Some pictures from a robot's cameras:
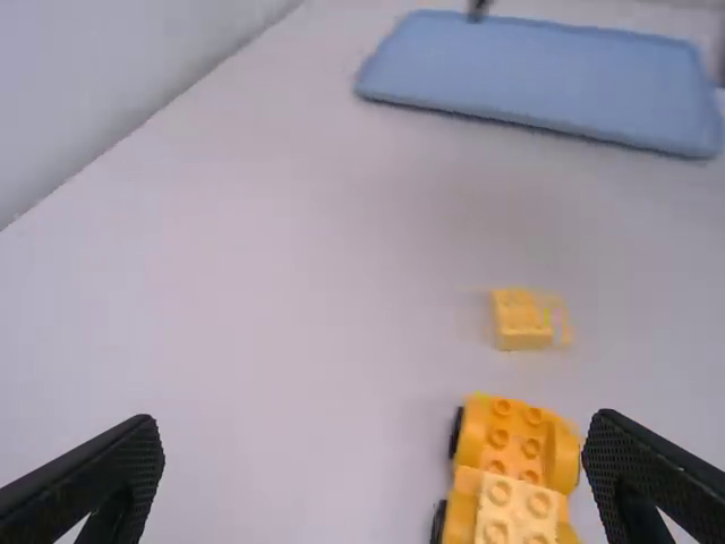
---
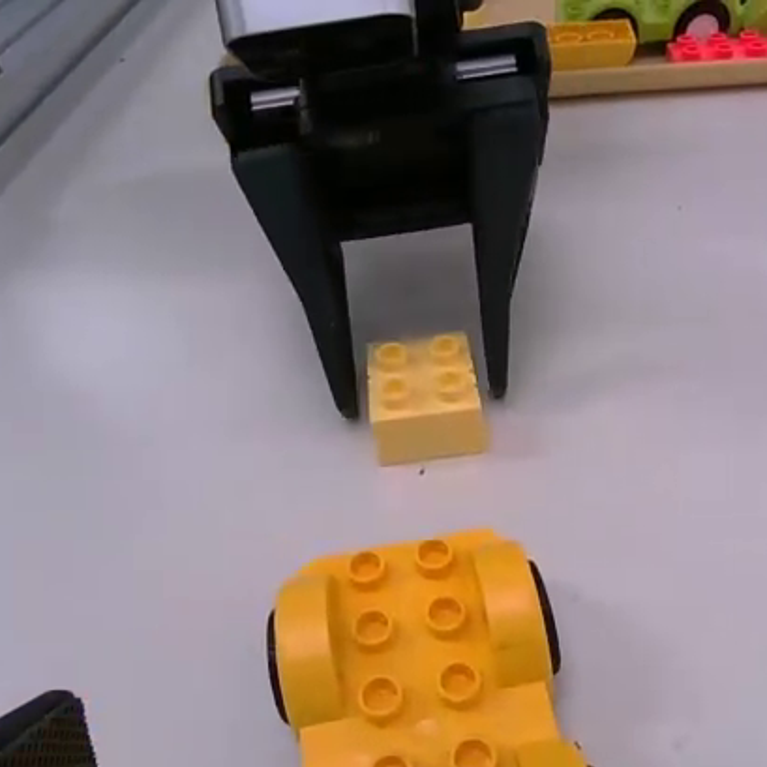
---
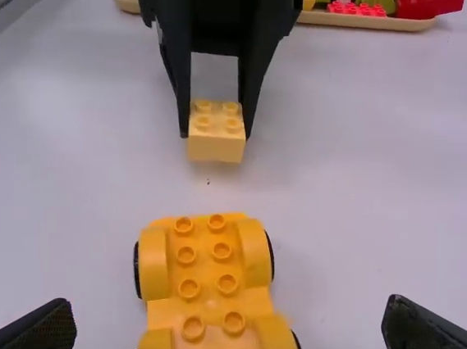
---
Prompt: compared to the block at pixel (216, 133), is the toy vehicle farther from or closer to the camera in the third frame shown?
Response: Closer.

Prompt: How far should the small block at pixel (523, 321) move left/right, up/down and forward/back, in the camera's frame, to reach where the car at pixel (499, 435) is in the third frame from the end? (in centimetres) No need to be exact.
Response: Left: 3 cm, down: 5 cm and back: 5 cm.

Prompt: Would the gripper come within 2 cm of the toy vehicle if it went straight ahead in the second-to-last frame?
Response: No.

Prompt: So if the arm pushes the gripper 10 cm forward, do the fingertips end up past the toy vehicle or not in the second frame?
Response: Yes.

